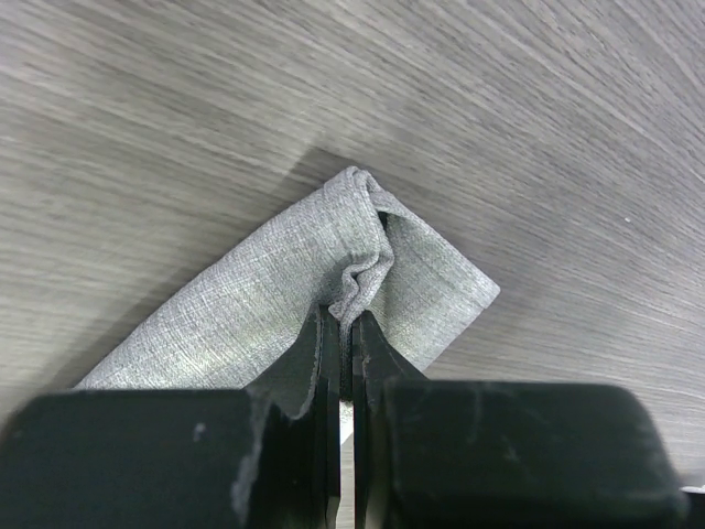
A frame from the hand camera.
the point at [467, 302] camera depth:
157 mm
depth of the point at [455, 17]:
129 mm
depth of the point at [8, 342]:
131 mm
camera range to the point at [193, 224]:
133 mm
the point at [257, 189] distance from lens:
134 mm
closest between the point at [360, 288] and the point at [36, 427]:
The point at [36, 427]
